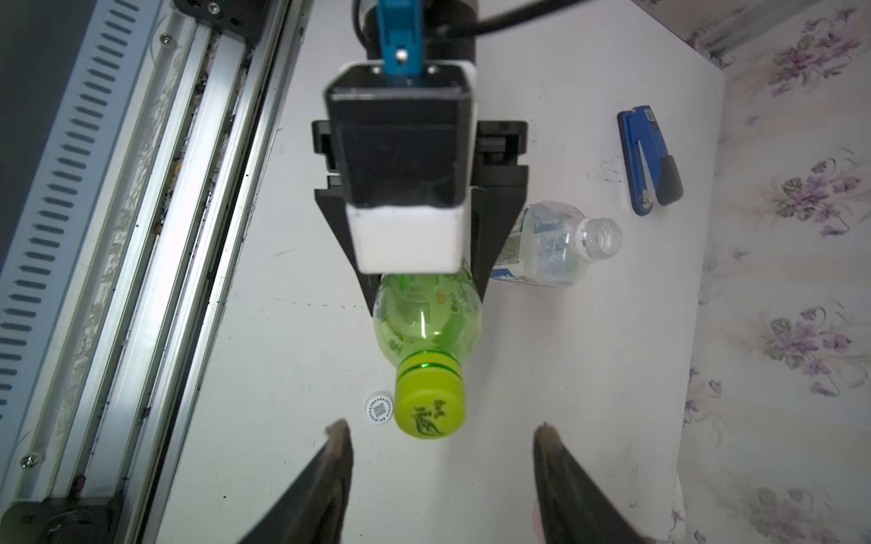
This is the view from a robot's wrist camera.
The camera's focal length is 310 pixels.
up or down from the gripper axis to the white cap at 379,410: down
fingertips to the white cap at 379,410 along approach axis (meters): 0.18
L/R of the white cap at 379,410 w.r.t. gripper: left
